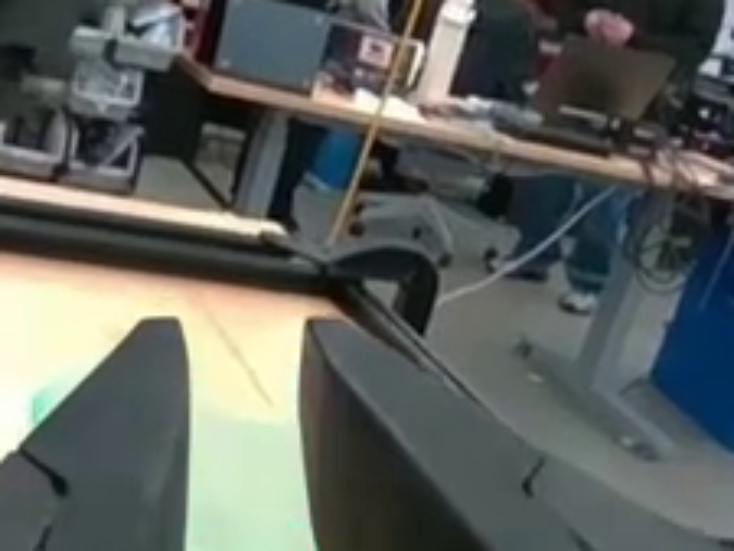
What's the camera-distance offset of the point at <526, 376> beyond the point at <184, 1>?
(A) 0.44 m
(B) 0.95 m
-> B
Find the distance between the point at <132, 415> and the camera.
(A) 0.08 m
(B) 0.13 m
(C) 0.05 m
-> A
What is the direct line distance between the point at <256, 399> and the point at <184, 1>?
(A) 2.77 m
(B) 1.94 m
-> B
